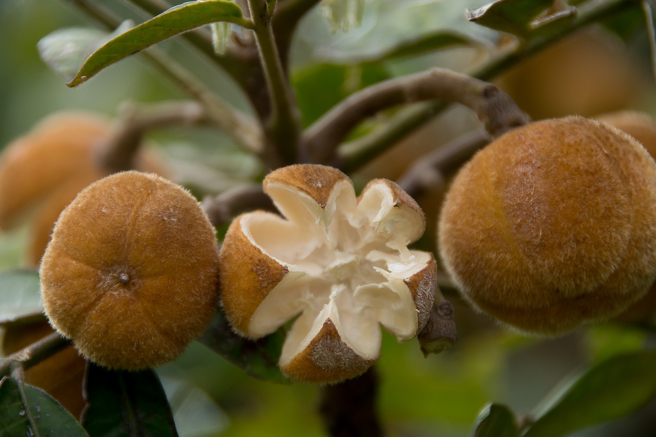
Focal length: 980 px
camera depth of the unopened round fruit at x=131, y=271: 0.17 m
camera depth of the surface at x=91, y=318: 0.17 m
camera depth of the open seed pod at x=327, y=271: 0.18 m
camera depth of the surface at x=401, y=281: 0.17 m
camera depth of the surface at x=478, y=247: 0.18 m
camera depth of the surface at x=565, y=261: 0.17 m
